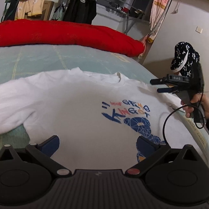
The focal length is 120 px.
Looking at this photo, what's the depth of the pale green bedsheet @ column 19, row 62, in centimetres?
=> approx. 29.1 centimetres
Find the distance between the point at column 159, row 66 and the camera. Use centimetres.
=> approx. 161.4 centimetres
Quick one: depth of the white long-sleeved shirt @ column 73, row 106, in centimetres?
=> approx. 21.6 centimetres
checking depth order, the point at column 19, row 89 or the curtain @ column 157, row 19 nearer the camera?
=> the point at column 19, row 89
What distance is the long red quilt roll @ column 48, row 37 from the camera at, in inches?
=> approx. 18.3 inches
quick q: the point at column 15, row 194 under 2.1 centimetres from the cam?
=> no
